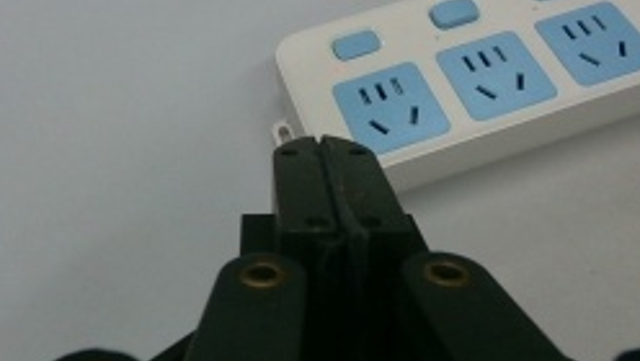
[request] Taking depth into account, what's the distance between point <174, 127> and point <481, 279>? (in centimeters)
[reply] 19.2cm.
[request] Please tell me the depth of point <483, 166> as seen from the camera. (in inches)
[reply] 9.1in.
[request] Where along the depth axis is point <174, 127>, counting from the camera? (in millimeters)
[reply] 243mm.
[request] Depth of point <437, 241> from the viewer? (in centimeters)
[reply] 21.7cm.
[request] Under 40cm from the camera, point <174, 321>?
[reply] Yes.
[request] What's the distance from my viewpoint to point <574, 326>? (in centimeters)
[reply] 20.3cm.
